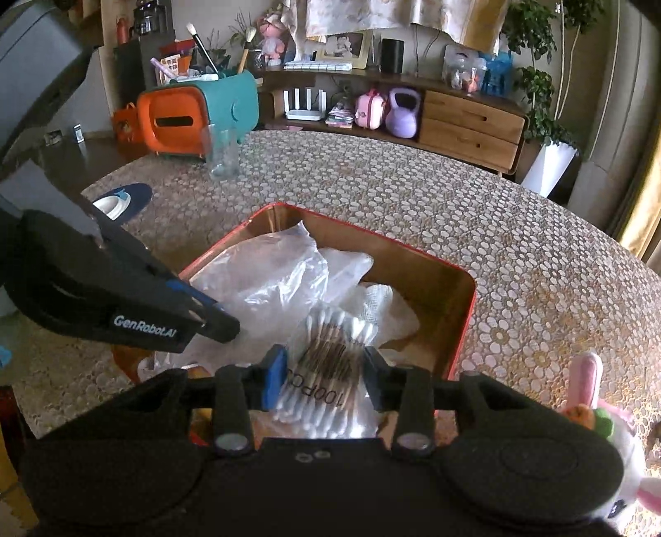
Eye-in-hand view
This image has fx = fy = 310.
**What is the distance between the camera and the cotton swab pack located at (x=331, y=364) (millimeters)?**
It's 135 millimeters away.

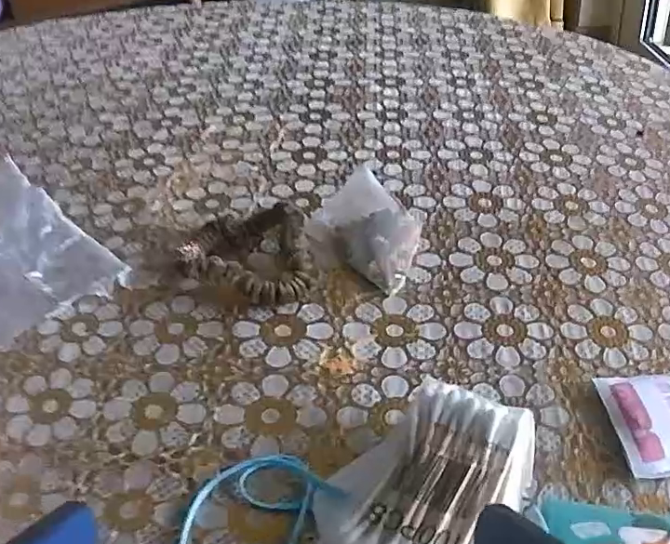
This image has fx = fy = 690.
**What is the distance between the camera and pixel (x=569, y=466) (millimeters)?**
It's 249 millimeters away.

